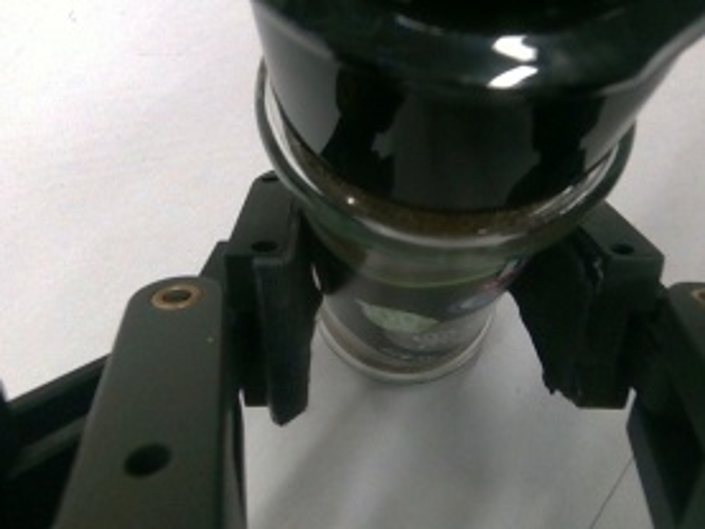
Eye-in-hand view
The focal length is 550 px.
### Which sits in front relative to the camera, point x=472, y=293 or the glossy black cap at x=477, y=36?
That's the glossy black cap at x=477, y=36.

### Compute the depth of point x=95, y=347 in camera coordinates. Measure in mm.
131mm or so.

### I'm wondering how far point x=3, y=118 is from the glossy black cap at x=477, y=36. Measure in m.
Estimated: 0.165m.

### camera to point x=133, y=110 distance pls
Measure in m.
Roughly 0.156m.

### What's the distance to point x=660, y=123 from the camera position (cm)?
It's about 15.0cm away.

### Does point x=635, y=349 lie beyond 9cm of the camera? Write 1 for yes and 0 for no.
0

